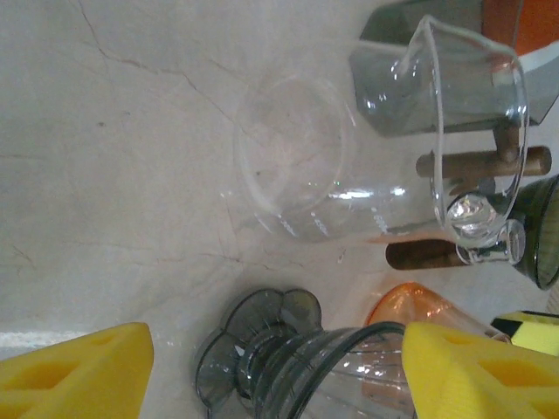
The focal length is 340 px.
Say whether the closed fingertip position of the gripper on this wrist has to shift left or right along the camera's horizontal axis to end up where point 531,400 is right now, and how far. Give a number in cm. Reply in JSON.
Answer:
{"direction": "right", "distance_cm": 4.1}

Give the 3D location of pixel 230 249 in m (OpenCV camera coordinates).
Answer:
(-0.025, 0.022, 0.194)

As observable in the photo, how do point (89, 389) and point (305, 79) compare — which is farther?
point (305, 79)

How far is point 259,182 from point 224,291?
0.214 ft

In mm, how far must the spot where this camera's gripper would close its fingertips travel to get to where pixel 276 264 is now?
123

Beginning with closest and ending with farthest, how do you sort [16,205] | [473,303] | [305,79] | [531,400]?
1. [531,400]
2. [16,205]
3. [305,79]
4. [473,303]

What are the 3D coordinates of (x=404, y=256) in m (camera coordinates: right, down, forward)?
(0.086, 0.030, 0.226)

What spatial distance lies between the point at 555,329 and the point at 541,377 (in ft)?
0.95

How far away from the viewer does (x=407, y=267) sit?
0.744 ft

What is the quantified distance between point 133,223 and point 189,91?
0.225ft

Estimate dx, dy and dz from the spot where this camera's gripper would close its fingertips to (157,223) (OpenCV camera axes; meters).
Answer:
(-0.058, -0.029, 0.074)

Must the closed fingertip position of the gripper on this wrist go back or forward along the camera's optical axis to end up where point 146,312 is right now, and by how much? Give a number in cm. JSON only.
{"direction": "forward", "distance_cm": 7.7}

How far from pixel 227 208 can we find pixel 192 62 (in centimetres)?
7.6

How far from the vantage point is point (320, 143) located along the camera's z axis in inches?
8.82

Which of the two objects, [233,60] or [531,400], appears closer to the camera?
[531,400]

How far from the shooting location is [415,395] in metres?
0.09

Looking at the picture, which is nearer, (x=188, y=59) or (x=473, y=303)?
(x=188, y=59)

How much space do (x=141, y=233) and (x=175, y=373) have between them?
81mm

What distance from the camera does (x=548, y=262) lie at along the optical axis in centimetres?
32.3

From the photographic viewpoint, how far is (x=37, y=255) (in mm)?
138

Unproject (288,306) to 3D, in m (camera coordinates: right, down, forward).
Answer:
(0.009, 0.062, 0.220)

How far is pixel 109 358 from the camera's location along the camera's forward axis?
2.77 inches

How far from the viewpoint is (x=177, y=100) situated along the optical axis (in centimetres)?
16.4

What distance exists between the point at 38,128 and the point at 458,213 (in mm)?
188

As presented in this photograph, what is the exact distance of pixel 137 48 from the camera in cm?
14.9

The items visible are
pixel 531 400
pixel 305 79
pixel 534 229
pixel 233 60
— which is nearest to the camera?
pixel 531 400

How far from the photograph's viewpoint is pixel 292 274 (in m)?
0.23
